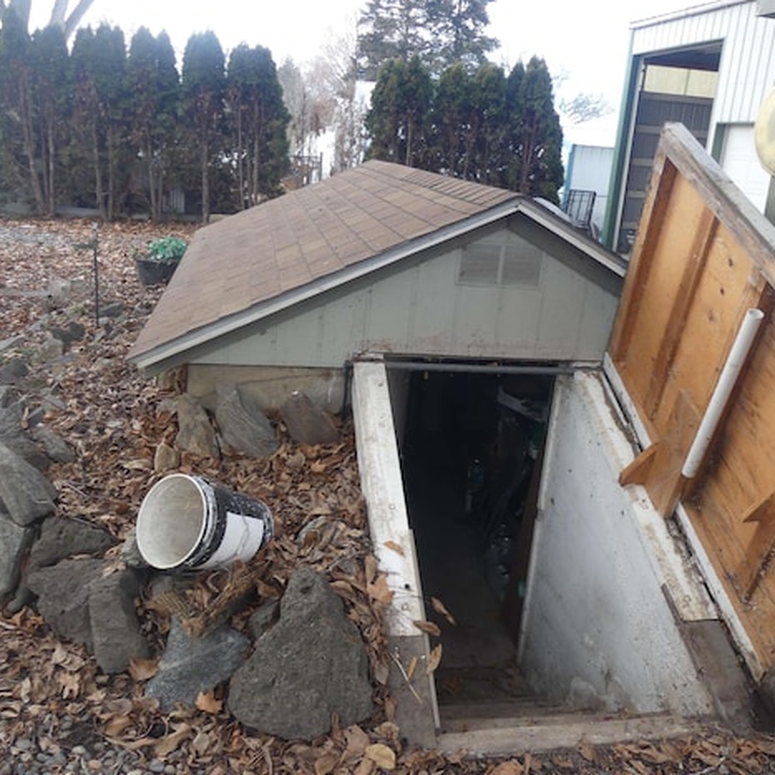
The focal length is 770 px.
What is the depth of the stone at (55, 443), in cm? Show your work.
Endpoints: (31, 428), (72, 462)
Physical size: about 36.8 cm
Apparent size = sqrt((72 - 31)^2 + (462 - 428)^2) = 53 px
Distance = focal length * physical size / apparent size = 770 * 36.8 / 53 = 534.6 cm
